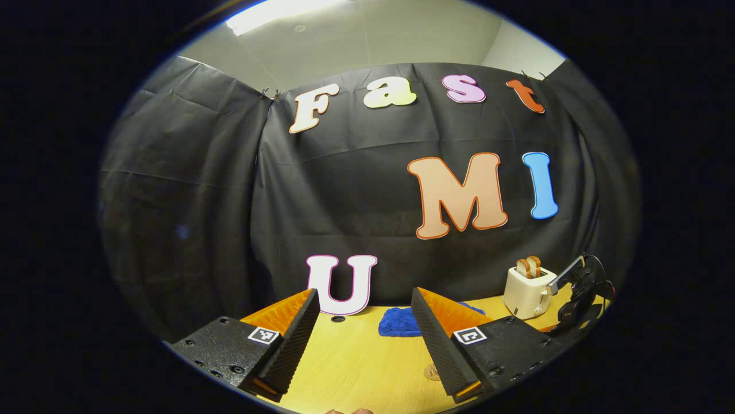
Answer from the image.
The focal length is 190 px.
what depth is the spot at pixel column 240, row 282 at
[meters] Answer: 0.624 m
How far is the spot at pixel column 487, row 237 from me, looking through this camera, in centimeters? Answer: 53.8 cm
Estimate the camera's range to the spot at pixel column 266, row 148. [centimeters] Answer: 78.7 cm
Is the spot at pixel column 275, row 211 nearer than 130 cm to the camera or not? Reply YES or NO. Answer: YES
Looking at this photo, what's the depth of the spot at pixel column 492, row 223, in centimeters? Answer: 52.6 cm
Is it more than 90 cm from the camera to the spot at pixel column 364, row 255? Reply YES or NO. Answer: NO
